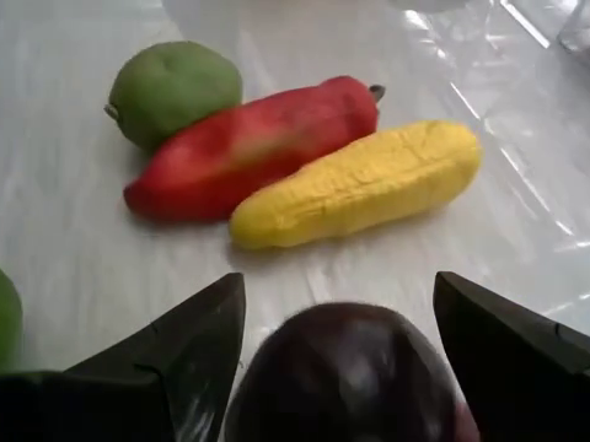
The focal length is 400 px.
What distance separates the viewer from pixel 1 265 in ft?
0.56

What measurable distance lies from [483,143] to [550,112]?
0.07m

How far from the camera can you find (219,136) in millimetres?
185

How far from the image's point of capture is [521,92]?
0.28 metres

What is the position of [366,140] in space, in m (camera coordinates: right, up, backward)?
(0.035, 0.039, -0.196)

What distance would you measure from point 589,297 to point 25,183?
0.930ft

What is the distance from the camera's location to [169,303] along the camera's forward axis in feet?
0.56

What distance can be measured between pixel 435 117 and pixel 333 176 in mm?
111

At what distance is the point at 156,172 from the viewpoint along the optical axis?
0.18m

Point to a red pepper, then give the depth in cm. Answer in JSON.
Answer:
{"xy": [256, 145], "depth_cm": 18.5}

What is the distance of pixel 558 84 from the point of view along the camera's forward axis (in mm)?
288

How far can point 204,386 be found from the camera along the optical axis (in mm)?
76

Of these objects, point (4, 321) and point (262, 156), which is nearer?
point (4, 321)

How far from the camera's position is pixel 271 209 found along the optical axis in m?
0.18

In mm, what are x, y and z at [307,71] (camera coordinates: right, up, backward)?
(8, 97, -260)

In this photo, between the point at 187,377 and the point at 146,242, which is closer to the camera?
the point at 187,377

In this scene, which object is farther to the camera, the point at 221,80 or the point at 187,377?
the point at 221,80
